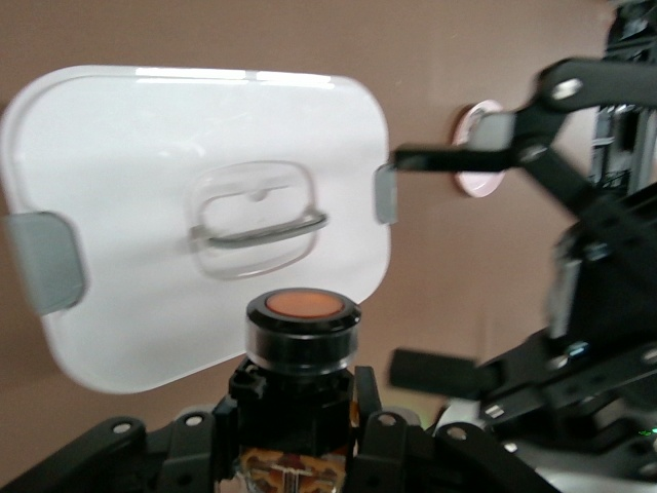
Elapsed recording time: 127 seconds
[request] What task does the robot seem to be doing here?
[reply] The robot arms seem to be getting ready to handle or open the container with the white lid.
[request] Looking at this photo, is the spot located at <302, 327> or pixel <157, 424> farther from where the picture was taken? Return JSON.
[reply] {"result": "pixel <157, 424>"}
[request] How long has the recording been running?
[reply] The recording has been running for 127 seconds.
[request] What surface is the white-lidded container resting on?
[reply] a plain brown surface
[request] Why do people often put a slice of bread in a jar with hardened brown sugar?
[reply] The sugar takes up moisture from the bread and becomes soft again.
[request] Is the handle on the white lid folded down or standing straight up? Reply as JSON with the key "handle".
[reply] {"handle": "folded down"}
